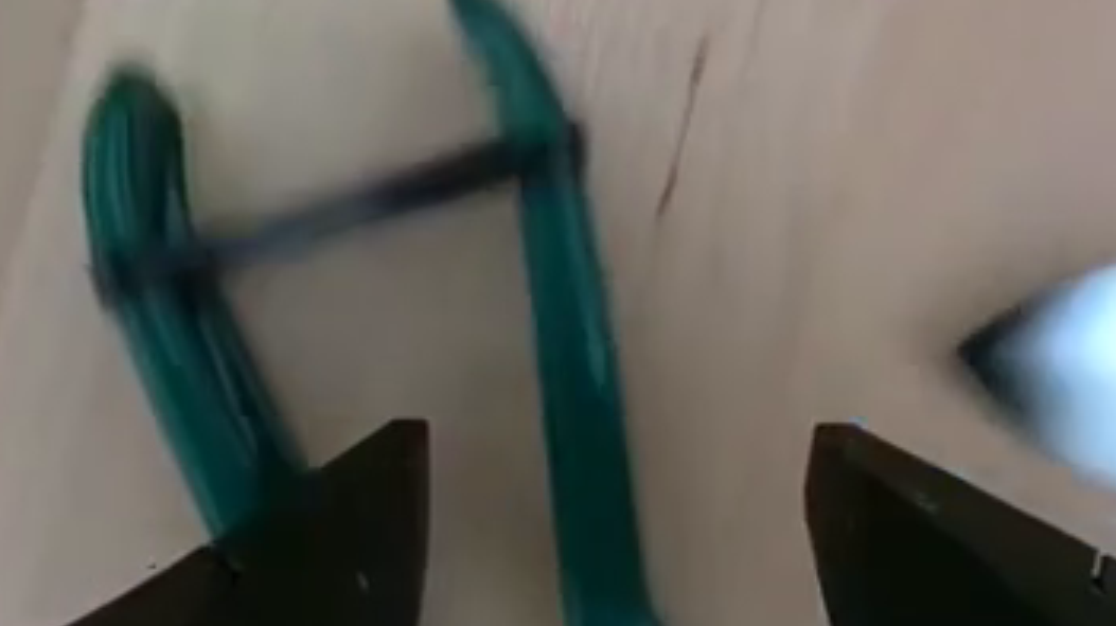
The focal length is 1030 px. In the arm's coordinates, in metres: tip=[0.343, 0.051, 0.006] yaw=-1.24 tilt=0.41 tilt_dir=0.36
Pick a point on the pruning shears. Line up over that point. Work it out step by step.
Pruning shears: pixel (545, 278)
Going straight down, the gripper lands at: (609, 455)
Error right in the image ~ -0.008 m
Error up in the image ~ 0.021 m
Image right, in the arm's axes = (cos(yaw), sin(yaw)) = (cos(-1.24), sin(-1.24)) = (0.325, -0.946)
Image up, in the arm's axes = (-sin(yaw), cos(yaw)) = (0.946, 0.325)
Move = error right * image right + error up * image up = -0.008 * (0.325, -0.946) + 0.021 * (0.946, 0.325) = (0.017, 0.014) m
Goal = tip + move = (0.343, 0.051) + (0.017, 0.014) = (0.360, 0.065) m
Length of the move = sqrt(0.017**2 + 0.014**2) = 0.022 m
Lined up before moving (within 0.02 m)? 0.022 >= 0.02, so no
